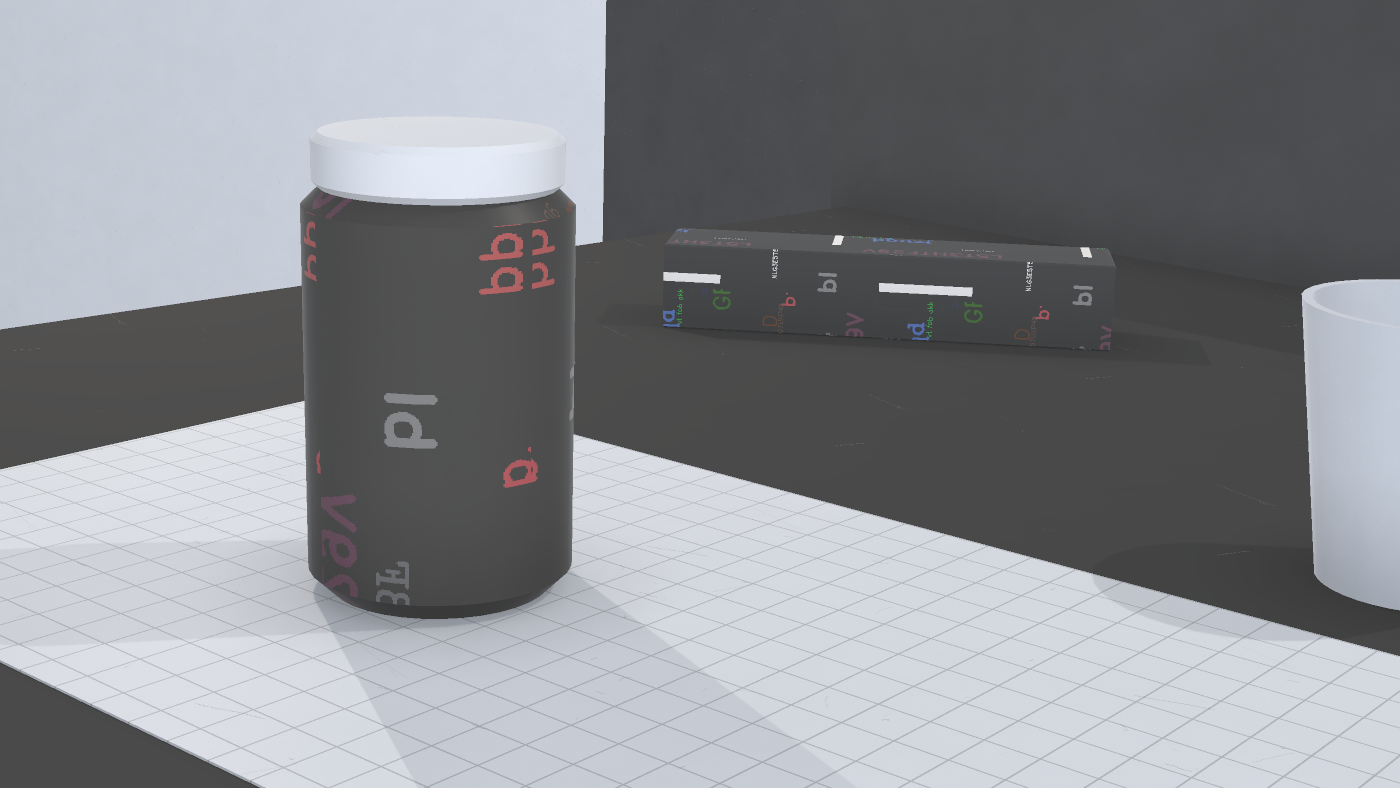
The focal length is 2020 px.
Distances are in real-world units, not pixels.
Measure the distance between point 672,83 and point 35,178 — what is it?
6.659 feet

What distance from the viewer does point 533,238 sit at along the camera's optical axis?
1.739 feet

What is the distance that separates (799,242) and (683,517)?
29.5 centimetres

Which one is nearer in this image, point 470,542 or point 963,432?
point 470,542

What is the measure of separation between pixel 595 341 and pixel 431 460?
34.9cm

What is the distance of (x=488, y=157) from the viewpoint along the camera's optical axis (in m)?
0.52

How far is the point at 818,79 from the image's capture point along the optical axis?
6.704ft

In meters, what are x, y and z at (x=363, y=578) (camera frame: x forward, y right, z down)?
(0.545, -0.091, 0.050)

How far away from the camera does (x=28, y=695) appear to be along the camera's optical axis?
0.49 metres

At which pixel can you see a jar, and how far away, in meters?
(438, 363), 0.526 meters

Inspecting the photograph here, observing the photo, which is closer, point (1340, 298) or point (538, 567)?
point (538, 567)

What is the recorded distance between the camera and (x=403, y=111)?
3497mm

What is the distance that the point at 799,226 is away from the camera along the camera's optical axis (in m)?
1.18

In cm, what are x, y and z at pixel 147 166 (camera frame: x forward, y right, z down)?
(371.4, -101.5, -41.8)

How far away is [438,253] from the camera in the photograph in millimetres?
519

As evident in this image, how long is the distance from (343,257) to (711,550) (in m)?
0.15

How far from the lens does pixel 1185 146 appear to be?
1074mm

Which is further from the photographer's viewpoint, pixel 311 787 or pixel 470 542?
pixel 470 542
